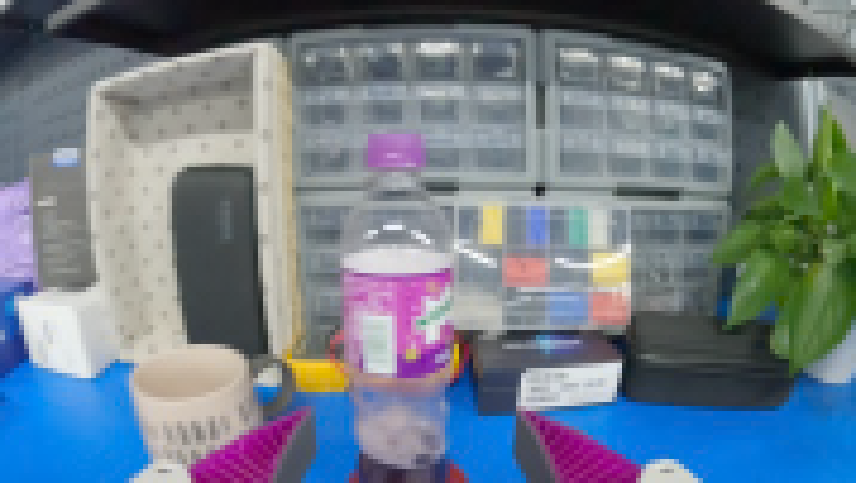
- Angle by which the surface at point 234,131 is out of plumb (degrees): 0
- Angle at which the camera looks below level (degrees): 11
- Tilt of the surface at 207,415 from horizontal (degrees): 87
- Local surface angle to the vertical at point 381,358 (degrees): 1
